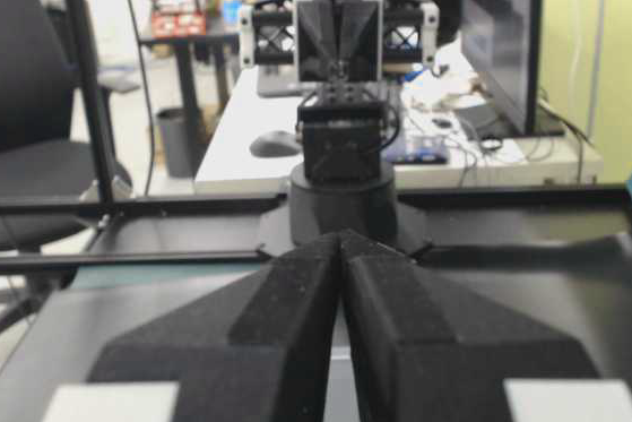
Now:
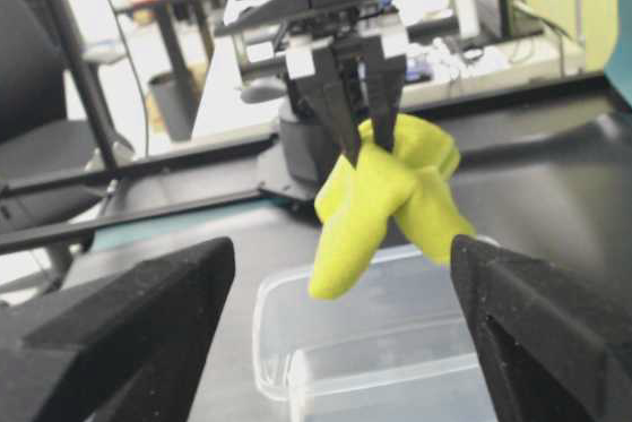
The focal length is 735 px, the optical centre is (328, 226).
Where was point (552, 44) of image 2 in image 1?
[571, 148]
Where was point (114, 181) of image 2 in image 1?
[107, 216]
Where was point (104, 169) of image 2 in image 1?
[99, 202]
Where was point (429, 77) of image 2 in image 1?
[444, 160]
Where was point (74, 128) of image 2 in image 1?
[74, 151]
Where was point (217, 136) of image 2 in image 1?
[220, 184]
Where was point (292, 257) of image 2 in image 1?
hidden
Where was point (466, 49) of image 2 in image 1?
[484, 138]
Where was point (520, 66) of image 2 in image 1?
[537, 164]
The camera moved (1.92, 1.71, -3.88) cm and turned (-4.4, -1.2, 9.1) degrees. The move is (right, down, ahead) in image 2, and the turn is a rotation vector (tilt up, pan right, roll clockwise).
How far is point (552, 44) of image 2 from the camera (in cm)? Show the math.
Same point in image 1: (571, 148)
Lens distortion: small
With the camera's turn undone = (571, 148) rotated by (4.4, 1.2, -9.1) degrees = (571, 50)
Parallax in x = 571 - 552 = 19 px
Pixels from centre = 571 - 328 = 243 px
Depth = (focal length · move right - pixels from centre · move ahead) / parallax = (735 · 1.92 - 243 · (-3.88)) / 19 = (1411.2 - (-942.84)) / 19 = 2354.04 / 19 = 123.9 cm
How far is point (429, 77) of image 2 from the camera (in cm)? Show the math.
Same point in image 1: (444, 160)
Lens distortion: small
With the camera's turn undone = (444, 160) rotated by (4.4, 1.2, -9.1) degrees = (445, 83)
Parallax in x = 445 - 429 = 16 px
Pixels from centre = 445 - 328 = 117 px
Depth = (focal length · move right - pixels from centre · move ahead) / parallax = (735 · 1.92 - 117 · (-3.88)) / 16 = (1411.2 - (-453.96)) / 16 = 1865.16 / 16 = 116.6 cm
